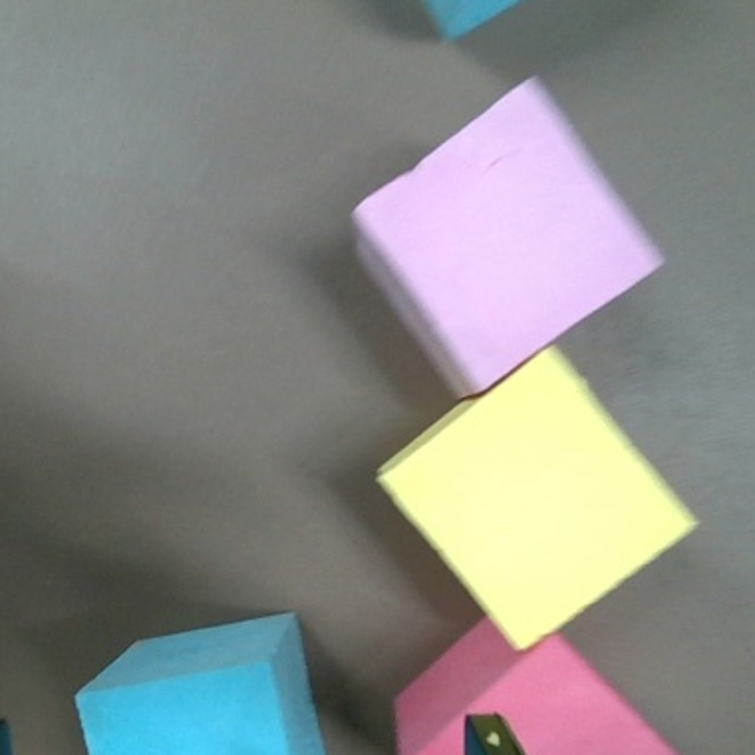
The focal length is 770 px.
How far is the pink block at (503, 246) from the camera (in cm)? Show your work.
True size: about 6.1 cm
Edges: (435, 149), (564, 331)
Size in pixels = sqrt((564 - 435)^2 + (331 - 149)^2) = 223 px
Distance = focal length * true size / size in pixels = 770 * 6.1 / 223 = 21.1 cm
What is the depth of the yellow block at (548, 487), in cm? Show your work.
True size: about 5.9 cm
Edges: (451, 565), (620, 430)
Size in pixels = sqrt((620 - 451)^2 + (565 - 430)^2) = 216 px
Distance = focal length * true size / size in pixels = 770 * 5.9 / 216 = 21.0 cm
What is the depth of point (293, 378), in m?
0.275
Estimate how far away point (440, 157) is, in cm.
21.1
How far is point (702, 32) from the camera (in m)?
0.257
